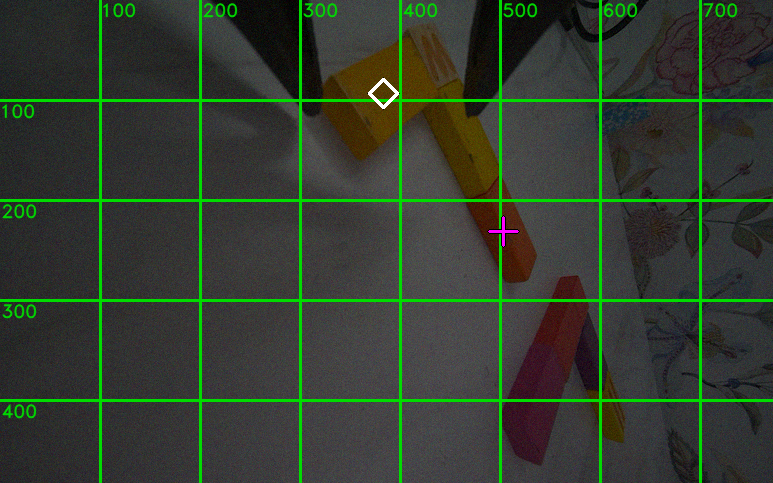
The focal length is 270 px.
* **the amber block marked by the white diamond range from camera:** 0.11 meters
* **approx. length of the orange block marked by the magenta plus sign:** 0.06 meters
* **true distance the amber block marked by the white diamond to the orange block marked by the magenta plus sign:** 0.10 meters
